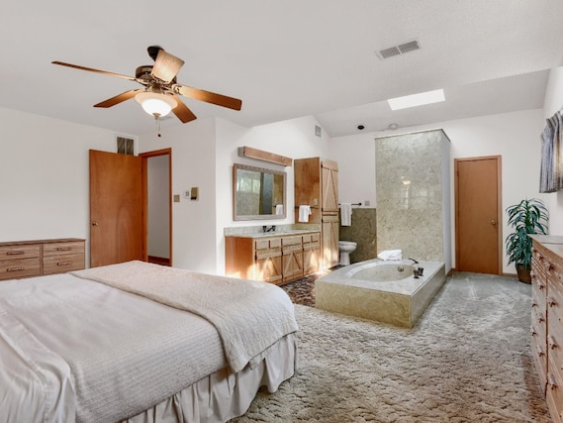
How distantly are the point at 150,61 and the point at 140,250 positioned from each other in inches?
135

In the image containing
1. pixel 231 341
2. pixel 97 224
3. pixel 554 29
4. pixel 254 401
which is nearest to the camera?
pixel 231 341

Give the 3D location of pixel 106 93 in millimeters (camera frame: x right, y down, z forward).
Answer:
(-1959, -1317, 3462)

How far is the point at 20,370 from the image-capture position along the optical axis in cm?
100

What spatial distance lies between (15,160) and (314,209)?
4524mm

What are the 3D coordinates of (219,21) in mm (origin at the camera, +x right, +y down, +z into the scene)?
(-443, -1348, 2199)

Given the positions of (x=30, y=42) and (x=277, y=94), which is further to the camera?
(x=277, y=94)

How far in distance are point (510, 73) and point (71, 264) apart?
5.52m

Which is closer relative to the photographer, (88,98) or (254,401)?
(254,401)

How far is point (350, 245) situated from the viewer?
6405 millimetres

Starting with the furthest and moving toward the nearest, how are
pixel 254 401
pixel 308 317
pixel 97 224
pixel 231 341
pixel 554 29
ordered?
pixel 97 224
pixel 308 317
pixel 554 29
pixel 254 401
pixel 231 341

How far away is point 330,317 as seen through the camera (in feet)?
11.0

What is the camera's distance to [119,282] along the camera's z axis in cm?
215

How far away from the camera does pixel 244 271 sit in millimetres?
4347

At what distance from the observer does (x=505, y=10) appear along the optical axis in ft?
6.81

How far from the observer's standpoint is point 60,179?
14.4ft

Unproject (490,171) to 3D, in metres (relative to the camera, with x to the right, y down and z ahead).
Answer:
(3.73, -0.71, 5.55)

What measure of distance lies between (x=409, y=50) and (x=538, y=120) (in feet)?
13.4

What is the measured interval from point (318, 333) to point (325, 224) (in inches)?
128

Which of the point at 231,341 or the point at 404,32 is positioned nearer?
the point at 231,341

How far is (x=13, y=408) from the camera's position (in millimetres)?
887

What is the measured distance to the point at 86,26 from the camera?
87.8 inches

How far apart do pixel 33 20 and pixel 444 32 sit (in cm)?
296
